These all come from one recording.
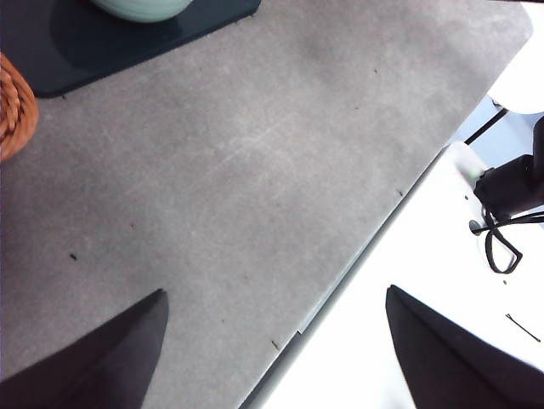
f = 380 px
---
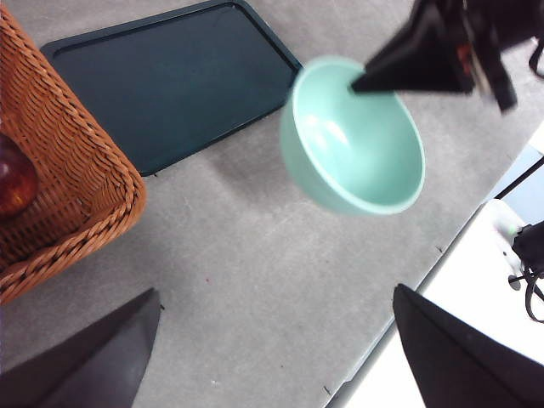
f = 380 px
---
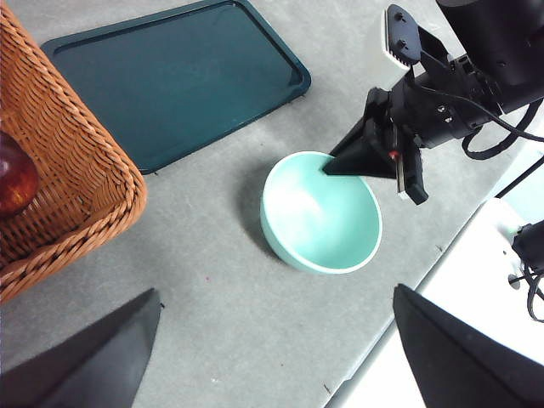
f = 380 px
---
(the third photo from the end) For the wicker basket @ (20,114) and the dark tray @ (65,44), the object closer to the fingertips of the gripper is the wicker basket.
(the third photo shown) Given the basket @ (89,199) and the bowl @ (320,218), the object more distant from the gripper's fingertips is the bowl.
